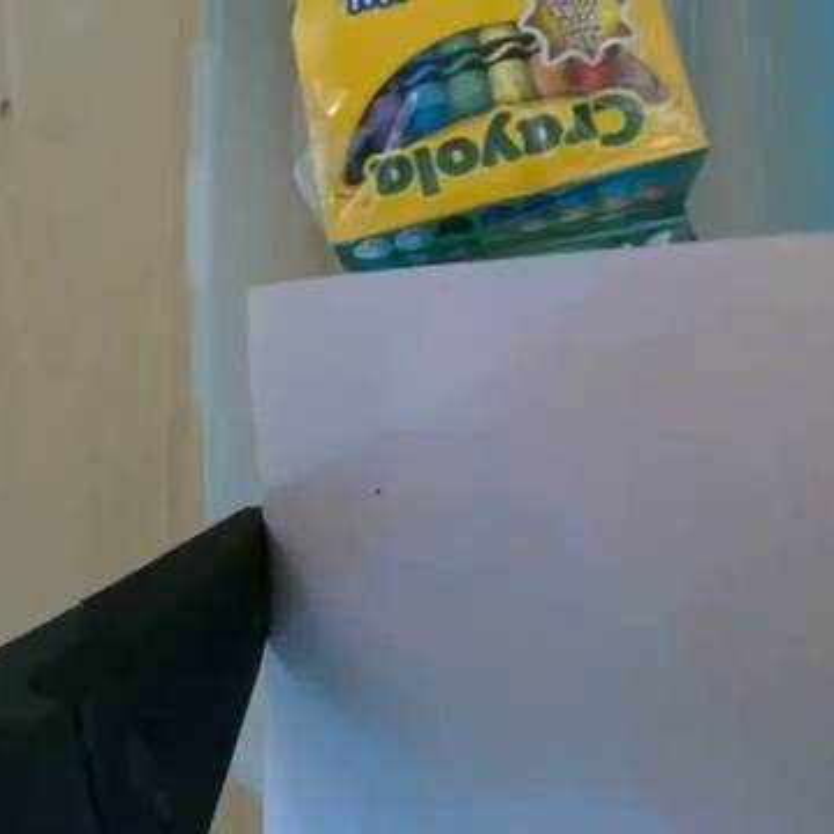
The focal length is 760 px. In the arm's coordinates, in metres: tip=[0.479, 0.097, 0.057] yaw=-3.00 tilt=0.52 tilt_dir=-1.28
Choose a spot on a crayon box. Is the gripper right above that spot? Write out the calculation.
Crayon box: at (506, 126)
Spot straight below the gripper: (502, 546)
Error right in the picture ≈ 0.002 m
Error up in the picture ≈ 0.077 m
Picture right, in the arm's axes = (cos(yaw), sin(yaw)) = (cos(-3.00), sin(-3.00)) = (-0.990, -0.141)
Picture up, in the arm's axes = (-sin(yaw), cos(yaw)) = (0.141, -0.990)
Move = error right × picture right + error up × picture up = 0.002 × (-0.990, -0.141) + 0.077 × (0.141, -0.990) = (0.009, -0.077) m
Goal = tip + move = (0.479, 0.097) + (0.009, -0.077) = (0.488, 0.020) m
Distance to move = √(0.009² + (-0.077)²) = 0.078 m
Lined up (within 0.02 m)? 0.078 ≥ 0.02, so no
